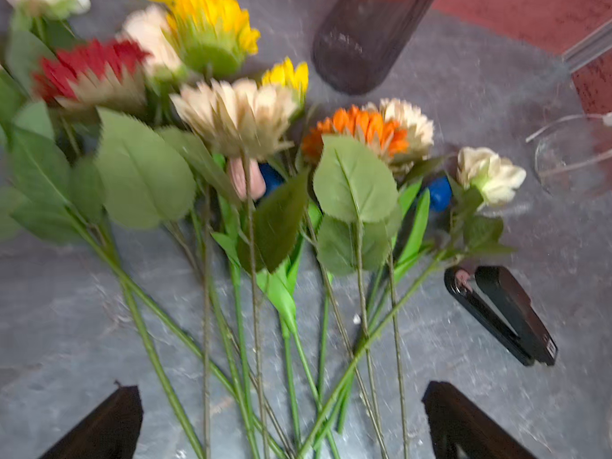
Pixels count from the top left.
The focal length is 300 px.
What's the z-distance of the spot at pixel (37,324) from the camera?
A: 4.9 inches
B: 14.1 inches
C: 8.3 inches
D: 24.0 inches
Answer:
C
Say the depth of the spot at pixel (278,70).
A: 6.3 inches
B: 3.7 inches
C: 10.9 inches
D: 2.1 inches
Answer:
C
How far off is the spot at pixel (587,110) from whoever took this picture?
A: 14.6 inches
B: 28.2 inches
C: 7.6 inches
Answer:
B
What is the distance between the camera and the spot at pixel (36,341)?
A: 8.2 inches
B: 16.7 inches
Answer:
A
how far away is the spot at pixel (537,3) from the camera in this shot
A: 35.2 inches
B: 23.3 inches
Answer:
B
